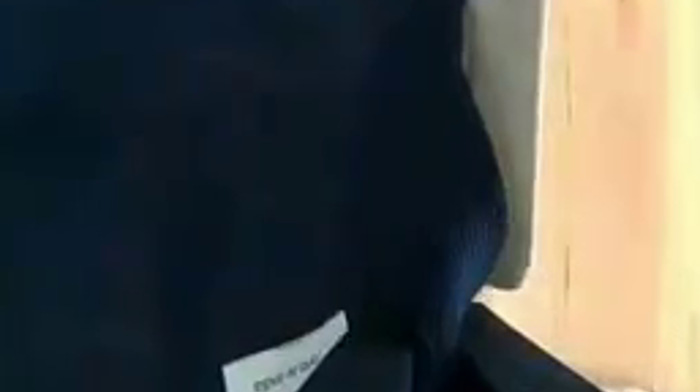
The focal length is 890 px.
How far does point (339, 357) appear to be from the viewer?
0.087 meters

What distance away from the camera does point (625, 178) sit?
219mm

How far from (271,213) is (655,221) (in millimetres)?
101

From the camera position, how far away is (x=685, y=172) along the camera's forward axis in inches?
8.79

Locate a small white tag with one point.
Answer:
(281, 379)

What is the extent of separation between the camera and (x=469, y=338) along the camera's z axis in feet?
0.302

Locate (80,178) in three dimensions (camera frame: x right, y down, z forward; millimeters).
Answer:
(-54, -4, 179)

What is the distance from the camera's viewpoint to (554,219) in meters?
0.212

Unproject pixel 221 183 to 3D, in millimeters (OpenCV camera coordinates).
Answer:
(-26, -2, 181)

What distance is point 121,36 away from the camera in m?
0.183

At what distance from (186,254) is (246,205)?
0.016 m

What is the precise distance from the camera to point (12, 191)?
6.91 inches

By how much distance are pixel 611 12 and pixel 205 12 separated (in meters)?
0.105

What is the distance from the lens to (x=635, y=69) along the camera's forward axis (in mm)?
223
